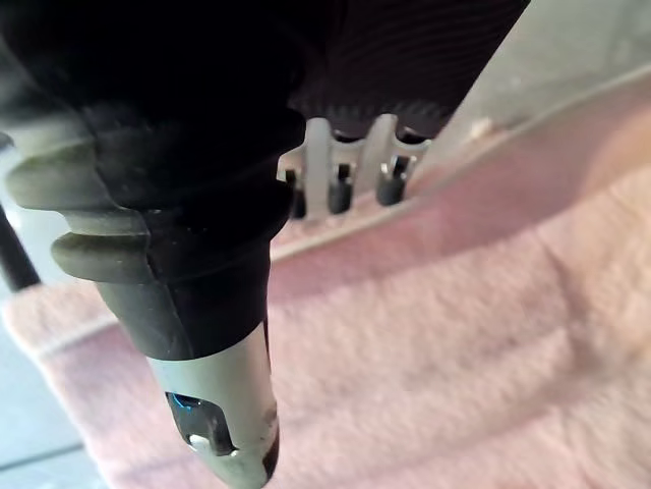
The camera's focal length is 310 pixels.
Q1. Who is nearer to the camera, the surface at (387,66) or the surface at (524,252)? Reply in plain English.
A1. Looks like the surface at (387,66).

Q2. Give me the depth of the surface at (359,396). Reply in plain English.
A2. Roughly 8 inches from the viewpoint.

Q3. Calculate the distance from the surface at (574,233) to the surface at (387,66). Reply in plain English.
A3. My estimate is 9 inches.

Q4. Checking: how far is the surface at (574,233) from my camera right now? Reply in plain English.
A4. Estimated at 8 inches.

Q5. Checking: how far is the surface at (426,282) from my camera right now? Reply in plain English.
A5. Estimated at 8 inches.

